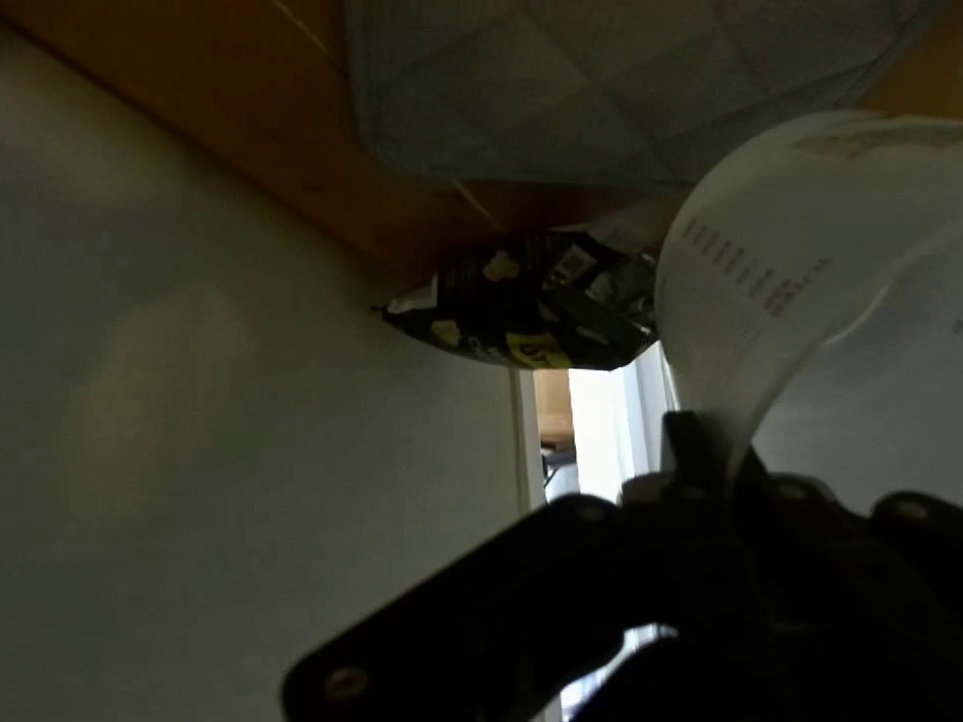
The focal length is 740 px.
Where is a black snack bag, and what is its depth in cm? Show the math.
Location: (538, 302)
Edges: (517, 366), (519, 234)
Size in pixels = sqrt((519 - 517)^2 + (366 - 234)^2) = 132 px
Actual size ≈ 7.7 cm
Depth = focal length * actual size / size in pixels = 740 * 7.7 / 132 = 43.2 cm
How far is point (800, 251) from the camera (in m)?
0.140
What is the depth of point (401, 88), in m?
0.275
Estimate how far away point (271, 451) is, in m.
0.364
